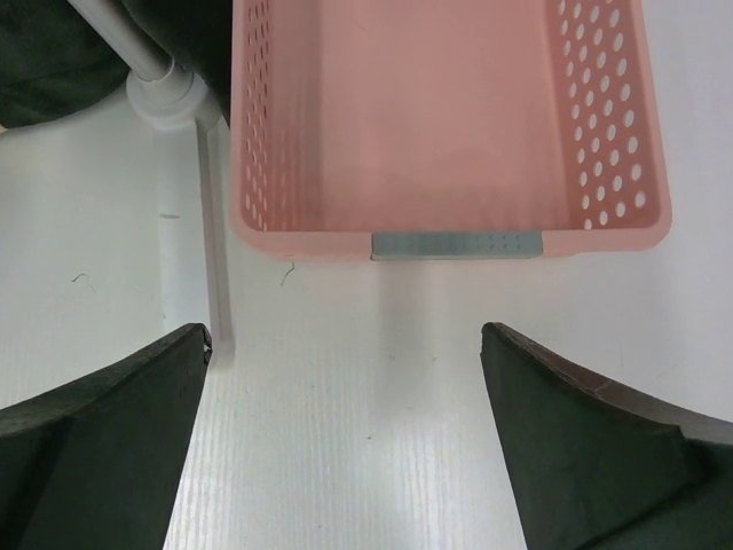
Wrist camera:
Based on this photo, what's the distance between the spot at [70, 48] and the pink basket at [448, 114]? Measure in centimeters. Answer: ~22.7 centimeters
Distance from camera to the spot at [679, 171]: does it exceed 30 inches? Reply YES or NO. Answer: NO.
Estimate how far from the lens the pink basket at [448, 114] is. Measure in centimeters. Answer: The camera is 33.2 centimeters from the pink basket at [448, 114].
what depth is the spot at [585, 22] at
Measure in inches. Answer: Somewhere near 11.8 inches.
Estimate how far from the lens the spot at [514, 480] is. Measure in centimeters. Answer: Somewhere near 12.2 centimeters.
